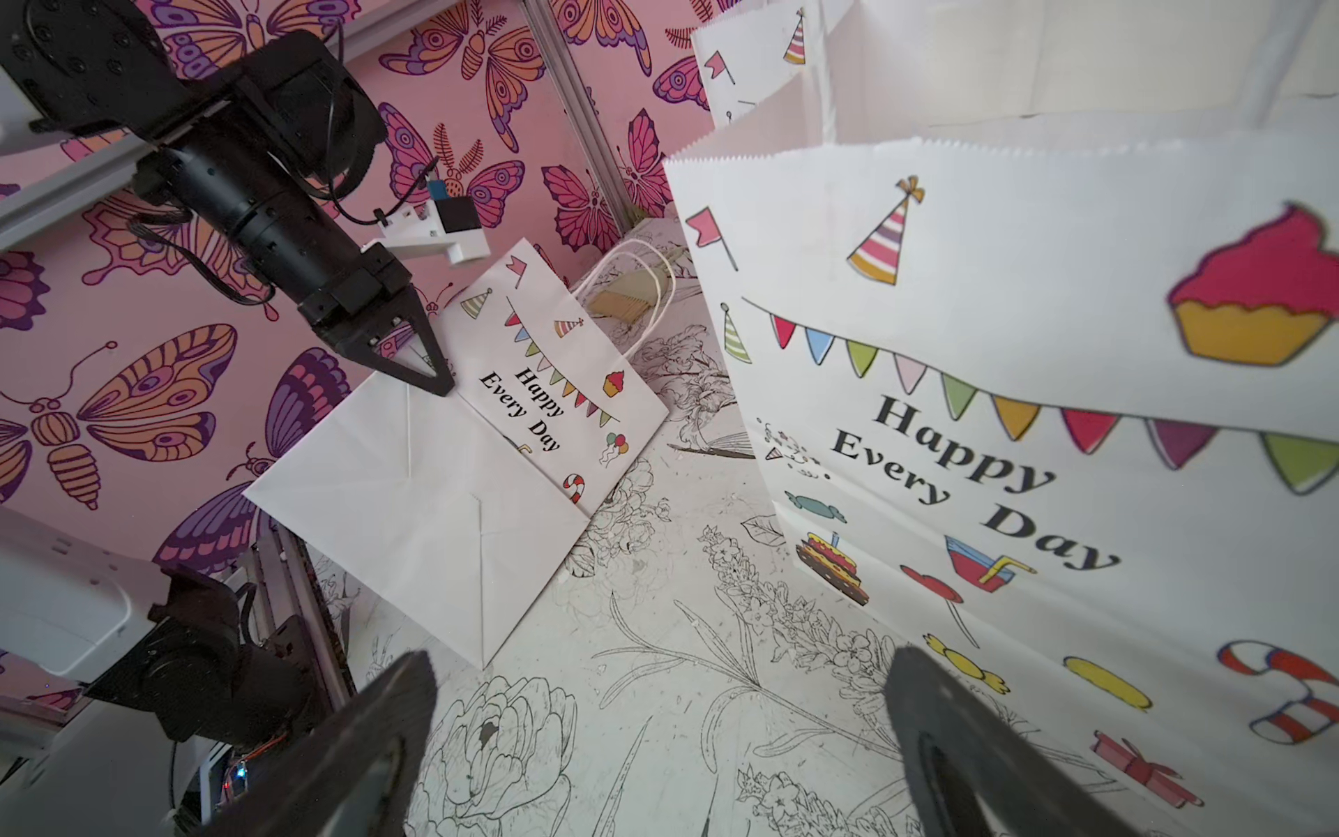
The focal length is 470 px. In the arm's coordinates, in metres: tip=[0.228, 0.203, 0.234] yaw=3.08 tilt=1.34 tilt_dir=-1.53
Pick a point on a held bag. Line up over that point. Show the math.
Held bag: at (448, 493)
Going straight down, the gripper lands: below the image
Offset right in the image ≈ -0.233 m
Offset up in the image ≈ 0.204 m
Image right, in the arm's axes = (cos(yaw), sin(yaw)) = (cos(3.08), sin(3.08)) = (-0.998, 0.062)
Image up, in the arm's axes = (-sin(yaw), cos(yaw)) = (-0.062, -0.998)
Move = offset right × image right + offset up × image up = -0.233 × (-0.998, 0.062) + 0.204 × (-0.062, -0.998) = (0.220, -0.218) m
Target = tip + move = (0.228, 0.203) + (0.220, -0.218) = (0.448, -0.015) m
Distance to move = √(0.220² + (-0.218)²) = 0.310 m
Lined up before moving (within 0.02 m)? 0.310 ≥ 0.02, so no
